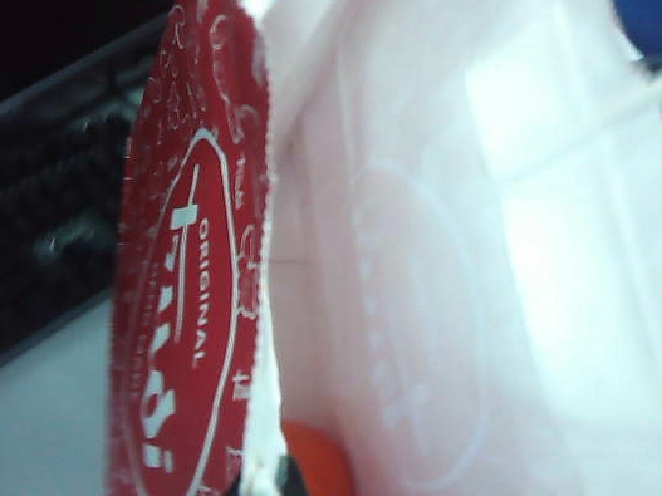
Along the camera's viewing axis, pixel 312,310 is 310 mm out.
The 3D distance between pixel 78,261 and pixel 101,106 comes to 156 mm.
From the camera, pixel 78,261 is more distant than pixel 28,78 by 77 mm.
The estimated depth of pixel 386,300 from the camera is 303 mm.
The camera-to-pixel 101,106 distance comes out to 514 mm.
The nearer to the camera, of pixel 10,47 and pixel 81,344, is pixel 10,47.
